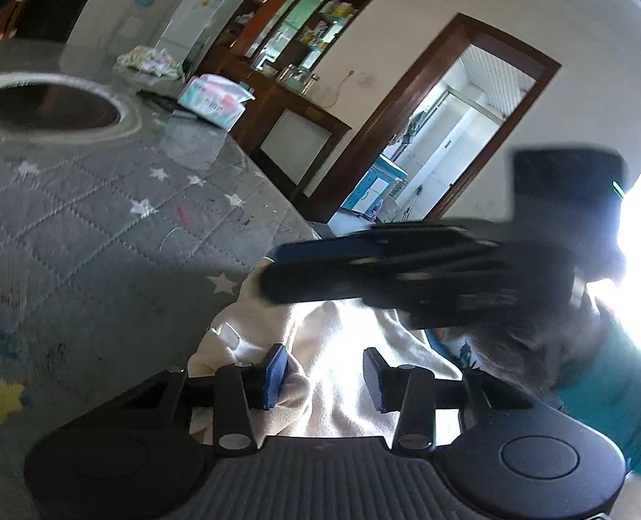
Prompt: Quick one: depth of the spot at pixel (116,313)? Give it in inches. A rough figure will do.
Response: 6 in

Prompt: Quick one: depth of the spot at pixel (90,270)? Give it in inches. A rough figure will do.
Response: 6 in

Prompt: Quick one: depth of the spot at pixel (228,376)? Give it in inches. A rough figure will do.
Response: 4 in

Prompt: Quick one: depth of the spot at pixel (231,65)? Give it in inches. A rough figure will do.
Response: 68 in

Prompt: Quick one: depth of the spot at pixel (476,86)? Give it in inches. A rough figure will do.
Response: 120 in

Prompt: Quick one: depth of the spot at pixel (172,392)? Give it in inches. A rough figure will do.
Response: 3 in

